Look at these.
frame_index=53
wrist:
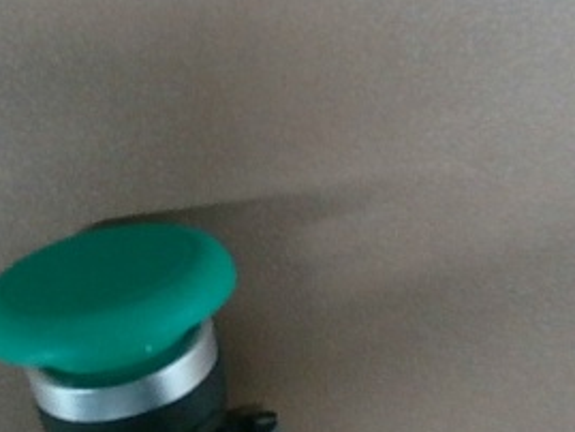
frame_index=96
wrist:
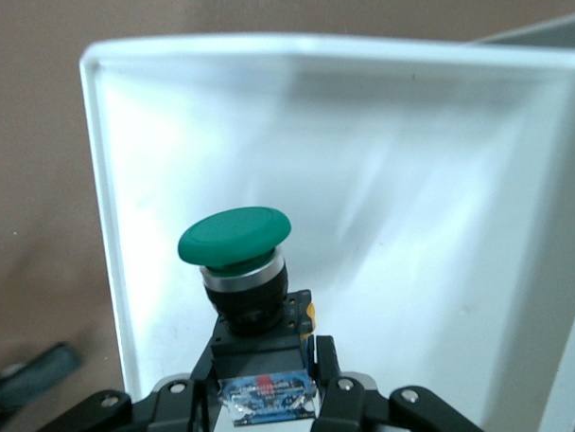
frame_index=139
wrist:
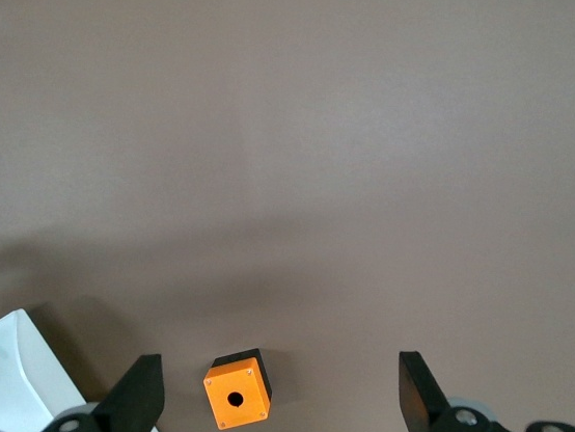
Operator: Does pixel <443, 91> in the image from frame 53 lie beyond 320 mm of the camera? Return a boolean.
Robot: False
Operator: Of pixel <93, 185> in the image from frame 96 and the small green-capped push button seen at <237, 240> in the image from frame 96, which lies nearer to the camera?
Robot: The small green-capped push button seen at <237, 240> in the image from frame 96
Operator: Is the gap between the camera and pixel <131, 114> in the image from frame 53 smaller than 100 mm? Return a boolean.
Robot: False
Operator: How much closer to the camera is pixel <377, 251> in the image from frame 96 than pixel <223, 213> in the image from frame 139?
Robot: 336 mm
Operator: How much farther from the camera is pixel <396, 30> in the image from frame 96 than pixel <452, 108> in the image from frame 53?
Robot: 103 mm
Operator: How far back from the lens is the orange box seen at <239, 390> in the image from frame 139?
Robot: About 559 mm
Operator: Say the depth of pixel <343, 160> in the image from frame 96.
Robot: About 236 mm
